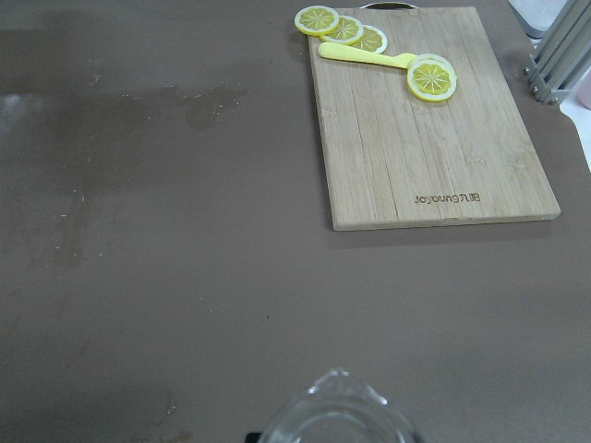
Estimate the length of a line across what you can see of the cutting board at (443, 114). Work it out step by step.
Actual size ≈ 23.9 cm
Opposite edges: (318, 121), (517, 110)
Apparent size = √((517 - 318)² + (121 - 110)²) = 199 px
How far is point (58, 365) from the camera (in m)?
0.364
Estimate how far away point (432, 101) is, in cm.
50.2
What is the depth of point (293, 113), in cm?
50.9
